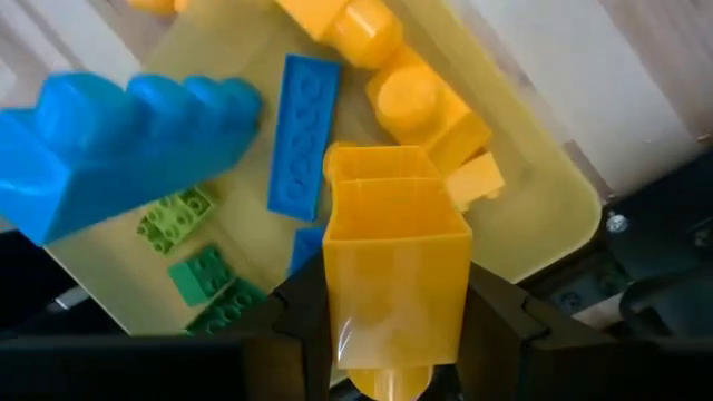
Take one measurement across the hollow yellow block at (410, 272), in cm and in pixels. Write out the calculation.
True size ≈ 3.2 cm
Edge pixels: (325, 272), (469, 272)
Size in the image = 469 - 325 = 144 px
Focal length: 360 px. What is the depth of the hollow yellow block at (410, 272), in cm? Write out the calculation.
Distance from the camera = focal length × true size / size in the image = 360 × 3.2 / 144 = 8.0 cm
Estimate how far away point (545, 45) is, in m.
0.187
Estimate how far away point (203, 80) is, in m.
0.178
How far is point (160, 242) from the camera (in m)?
0.249
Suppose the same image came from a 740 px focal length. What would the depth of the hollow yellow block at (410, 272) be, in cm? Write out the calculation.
Distance from the camera = focal length × true size / size in the image = 740 × 3.2 / 144 = 16.4 cm
